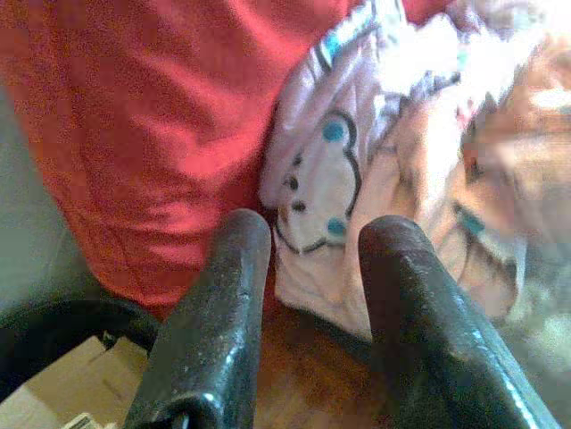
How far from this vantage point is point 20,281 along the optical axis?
49.3 centimetres

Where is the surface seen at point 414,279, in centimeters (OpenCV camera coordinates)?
(2.6, 1.3, 7.1)

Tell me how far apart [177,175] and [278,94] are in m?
0.183

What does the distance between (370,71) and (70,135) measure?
1.207 ft

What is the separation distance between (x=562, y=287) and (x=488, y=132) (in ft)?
0.641

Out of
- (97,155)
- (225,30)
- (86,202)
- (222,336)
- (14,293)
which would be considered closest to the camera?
(222,336)

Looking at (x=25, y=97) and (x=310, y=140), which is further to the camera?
(x=310, y=140)

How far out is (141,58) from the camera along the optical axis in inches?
10.03

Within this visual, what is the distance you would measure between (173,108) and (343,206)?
0.896 feet

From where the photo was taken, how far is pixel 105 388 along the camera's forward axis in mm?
529

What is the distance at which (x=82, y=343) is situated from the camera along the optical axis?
0.537 metres

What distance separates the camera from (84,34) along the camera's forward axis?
22.9cm

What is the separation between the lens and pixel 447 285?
6.8cm

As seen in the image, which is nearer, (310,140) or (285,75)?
(285,75)

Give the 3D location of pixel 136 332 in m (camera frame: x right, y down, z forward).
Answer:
(-0.225, 0.182, 0.549)

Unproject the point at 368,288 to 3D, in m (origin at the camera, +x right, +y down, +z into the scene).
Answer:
(0.023, 0.021, 0.100)

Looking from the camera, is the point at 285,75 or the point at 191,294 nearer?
the point at 191,294

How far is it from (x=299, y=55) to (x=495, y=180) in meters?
0.273

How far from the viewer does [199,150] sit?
0.381 metres

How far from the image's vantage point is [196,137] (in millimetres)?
362

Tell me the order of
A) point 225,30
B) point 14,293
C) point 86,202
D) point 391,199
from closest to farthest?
point 225,30
point 86,202
point 391,199
point 14,293

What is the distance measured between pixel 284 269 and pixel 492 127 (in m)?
0.359

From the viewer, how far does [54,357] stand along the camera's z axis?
54.2 cm
